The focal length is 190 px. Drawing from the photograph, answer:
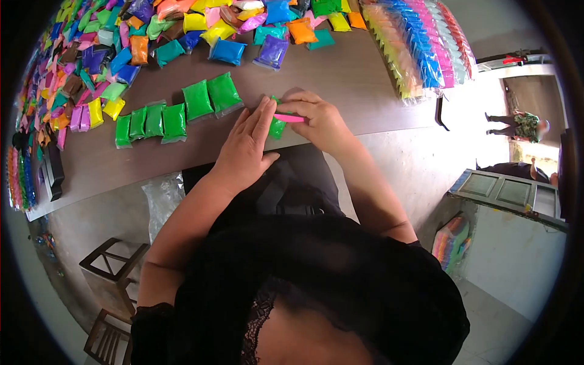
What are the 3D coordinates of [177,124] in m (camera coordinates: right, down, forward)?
(-0.205, -0.096, 0.289)

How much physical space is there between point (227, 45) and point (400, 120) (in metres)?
0.432

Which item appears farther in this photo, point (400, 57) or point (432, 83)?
point (400, 57)

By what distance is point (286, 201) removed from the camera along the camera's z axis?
1.071 ft

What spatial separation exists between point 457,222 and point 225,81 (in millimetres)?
2016

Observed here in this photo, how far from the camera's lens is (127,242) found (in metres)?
0.793

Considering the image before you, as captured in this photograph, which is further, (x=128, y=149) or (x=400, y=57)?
(x=400, y=57)

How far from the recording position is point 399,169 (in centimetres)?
116.1

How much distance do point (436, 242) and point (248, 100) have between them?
196.0 cm

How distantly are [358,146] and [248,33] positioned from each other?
0.313m

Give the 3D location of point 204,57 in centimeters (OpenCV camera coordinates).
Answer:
(-16.9, -23.6, 28.9)

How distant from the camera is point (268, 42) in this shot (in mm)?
288

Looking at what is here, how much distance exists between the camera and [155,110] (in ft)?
0.888

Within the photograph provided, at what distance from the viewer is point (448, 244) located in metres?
1.183

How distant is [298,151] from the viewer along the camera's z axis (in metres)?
0.455

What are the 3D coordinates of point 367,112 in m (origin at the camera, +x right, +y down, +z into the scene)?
(0.170, -0.140, 0.369)

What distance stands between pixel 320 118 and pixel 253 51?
8.00 inches

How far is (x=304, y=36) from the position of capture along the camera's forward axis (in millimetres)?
293

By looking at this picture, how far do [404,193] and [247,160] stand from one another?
4.366 feet

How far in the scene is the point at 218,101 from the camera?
1.004 feet
